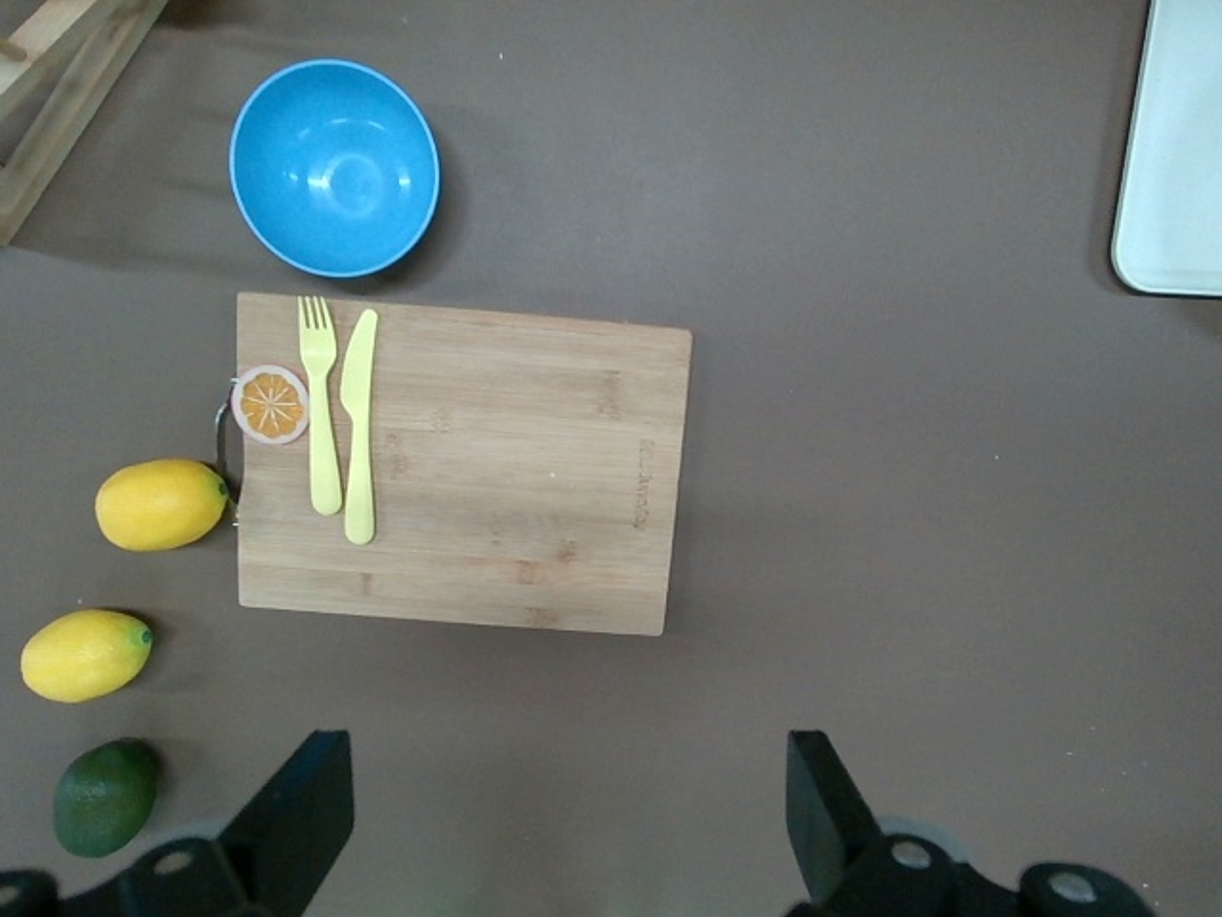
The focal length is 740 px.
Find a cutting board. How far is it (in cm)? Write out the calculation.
Position in the image: (497, 470)
Opposite edges: (242, 449), (678, 484)
Span in the image = sqrt((678 - 242)^2 + (484 - 449)^2) = 437 px
True span ≈ 32.5 cm
Depth = focal length * true span / span in the image = 740 * 32.5 / 437 = 55.0 cm
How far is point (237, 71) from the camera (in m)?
0.512
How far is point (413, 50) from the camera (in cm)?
51.4
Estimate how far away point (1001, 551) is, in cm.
59.2
